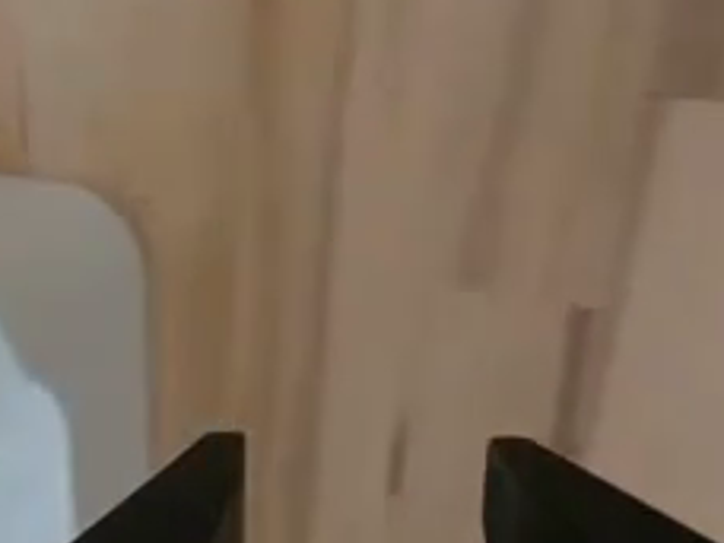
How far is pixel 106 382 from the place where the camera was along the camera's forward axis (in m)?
0.248

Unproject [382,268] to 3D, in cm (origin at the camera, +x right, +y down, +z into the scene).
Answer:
(0.4, -0.1, 25.6)

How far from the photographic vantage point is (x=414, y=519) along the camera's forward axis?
0.275 meters

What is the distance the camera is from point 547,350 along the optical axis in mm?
253

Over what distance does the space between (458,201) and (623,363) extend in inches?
2.18

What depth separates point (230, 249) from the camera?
264 millimetres

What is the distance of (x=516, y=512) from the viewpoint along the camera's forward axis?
0.094 m

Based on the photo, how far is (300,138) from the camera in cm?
25.2

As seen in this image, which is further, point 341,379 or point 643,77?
point 341,379

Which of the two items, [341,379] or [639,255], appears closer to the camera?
[639,255]

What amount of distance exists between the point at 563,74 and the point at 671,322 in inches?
2.47

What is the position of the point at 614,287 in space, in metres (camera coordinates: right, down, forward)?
(0.058, 0.004, 0.245)

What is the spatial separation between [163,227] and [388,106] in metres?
0.068

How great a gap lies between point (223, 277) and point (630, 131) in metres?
0.106

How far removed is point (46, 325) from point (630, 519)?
160mm

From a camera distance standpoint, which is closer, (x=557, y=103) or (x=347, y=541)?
(x=557, y=103)

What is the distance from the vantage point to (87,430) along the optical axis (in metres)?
0.236

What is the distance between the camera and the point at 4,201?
24.6 centimetres

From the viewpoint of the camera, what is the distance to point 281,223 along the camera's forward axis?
25.9 cm

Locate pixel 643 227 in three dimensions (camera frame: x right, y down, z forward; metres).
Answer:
(0.063, -0.010, 0.240)

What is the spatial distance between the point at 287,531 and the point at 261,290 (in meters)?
0.071
